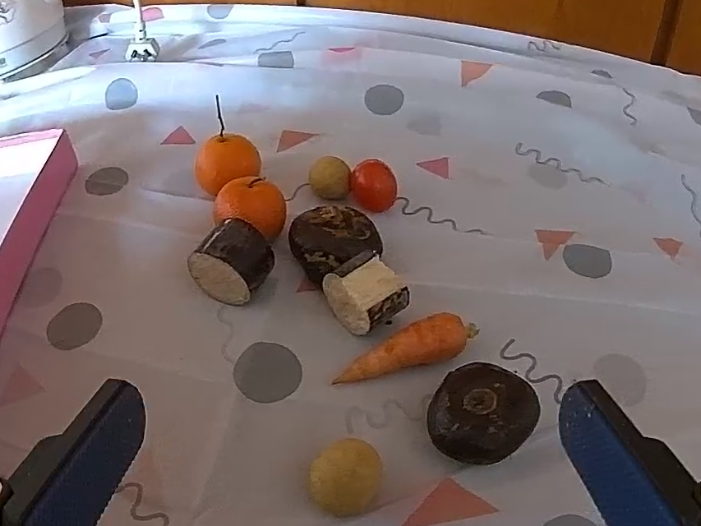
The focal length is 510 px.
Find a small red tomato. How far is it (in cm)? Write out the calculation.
Pixel: (372, 180)
Endpoints: (374, 159), (374, 211)
Span in pixels = 211 - 159 = 52 px
Actual span ≈ 3.1 cm
Distance from the camera = focal length × actual span / span in pixels = 510 × 3.1 / 52 = 30.4 cm
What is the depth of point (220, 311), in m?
0.239
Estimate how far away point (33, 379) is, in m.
0.199
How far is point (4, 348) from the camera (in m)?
0.208
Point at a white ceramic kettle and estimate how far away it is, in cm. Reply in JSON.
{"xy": [2, 13], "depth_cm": 40.7}
